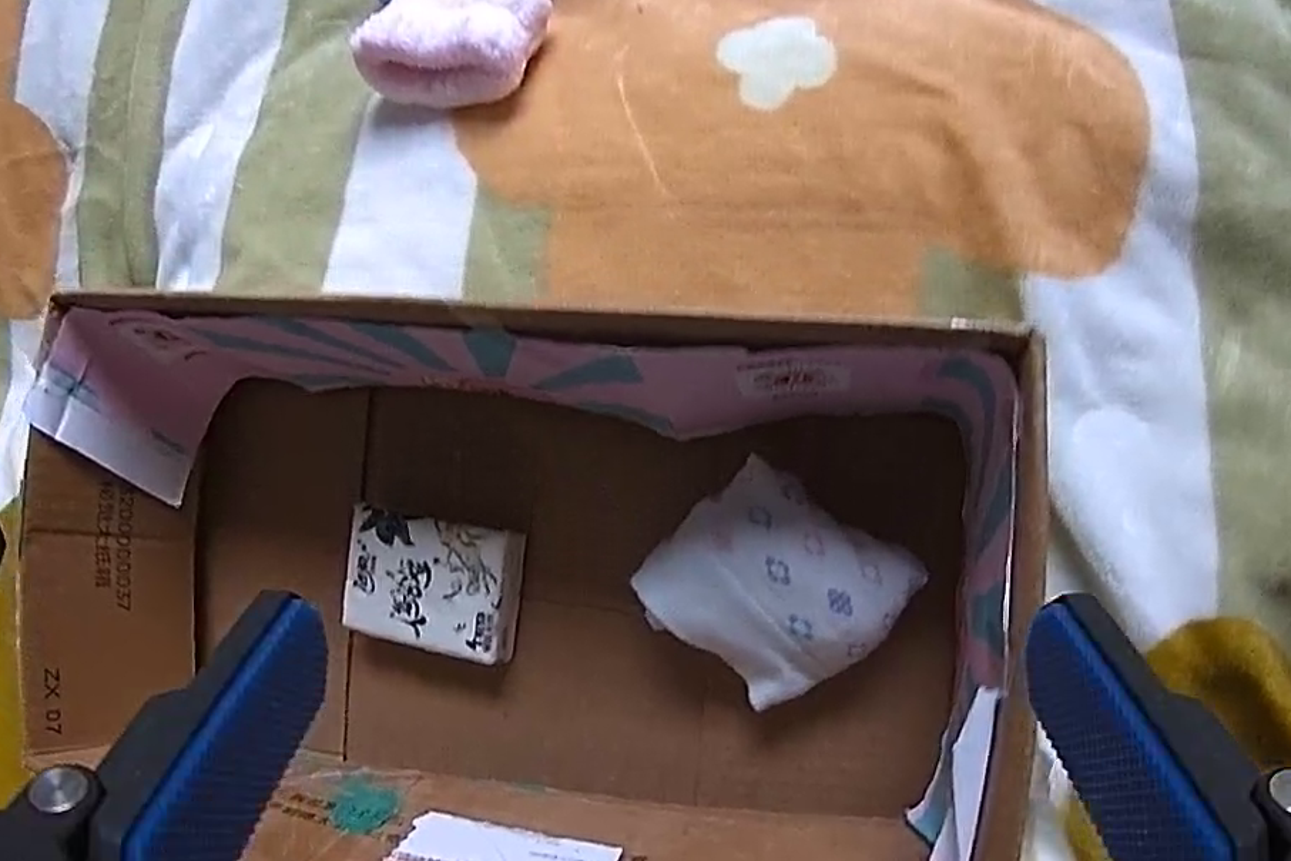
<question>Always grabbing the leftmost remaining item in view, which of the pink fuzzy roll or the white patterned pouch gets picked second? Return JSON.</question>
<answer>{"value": "the white patterned pouch"}</answer>
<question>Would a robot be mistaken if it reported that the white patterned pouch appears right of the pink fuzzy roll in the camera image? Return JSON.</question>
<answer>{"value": "no"}</answer>
